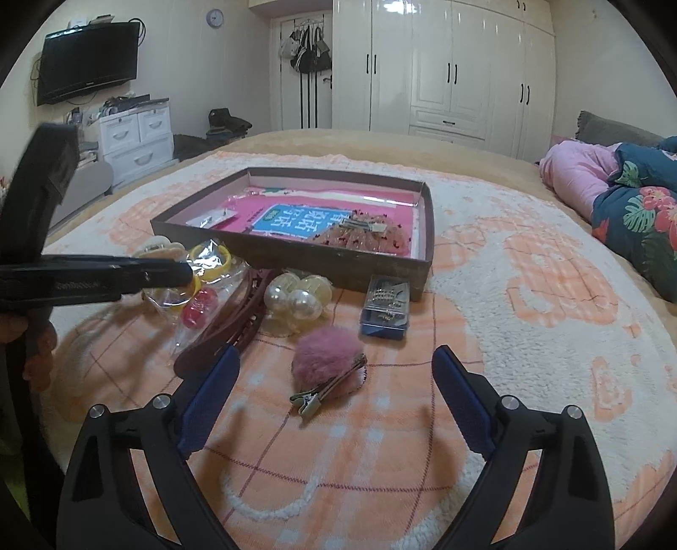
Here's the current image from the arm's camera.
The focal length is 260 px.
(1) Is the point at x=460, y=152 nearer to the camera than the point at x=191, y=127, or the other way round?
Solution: the point at x=460, y=152
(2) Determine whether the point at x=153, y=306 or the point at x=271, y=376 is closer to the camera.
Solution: the point at x=271, y=376
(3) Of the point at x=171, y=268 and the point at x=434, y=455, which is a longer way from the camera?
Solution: the point at x=171, y=268
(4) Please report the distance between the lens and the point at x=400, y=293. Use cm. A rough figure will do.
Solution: 18 cm
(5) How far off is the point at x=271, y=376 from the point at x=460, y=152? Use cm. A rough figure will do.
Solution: 124 cm
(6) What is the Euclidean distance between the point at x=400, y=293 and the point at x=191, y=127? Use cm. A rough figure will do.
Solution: 245 cm
